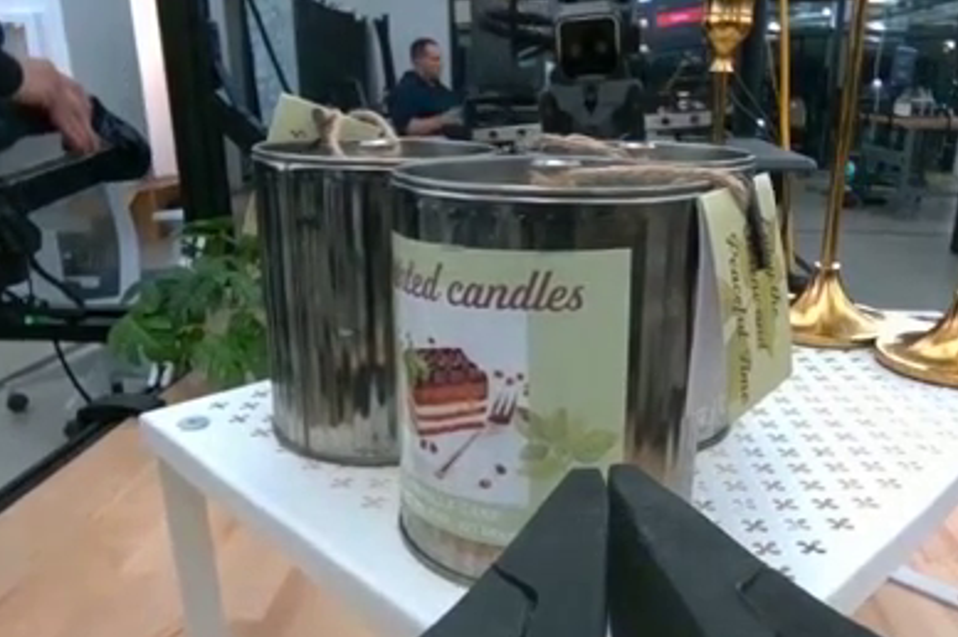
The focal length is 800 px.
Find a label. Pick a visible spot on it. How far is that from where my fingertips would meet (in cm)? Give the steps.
Where the fingertips would meet: at (608, 498), depth ≈ 10.9 cm
Label: at (514, 317), depth ≈ 15.6 cm
Ahead = object depth - fingertip depth = 15.6 - 10.9 = 4.7 cm
Right of the fingertips ≈ -1.4 cm
Down from the fingertips ≈ -2.7 cm
Straight-line distance = √(ahead² + right² + down²) = √(4.7² + (-1.4)² + (-2.7)²) = 5.6 cm
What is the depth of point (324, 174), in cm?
21.2
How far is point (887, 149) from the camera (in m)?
5.782
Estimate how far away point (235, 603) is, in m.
0.398
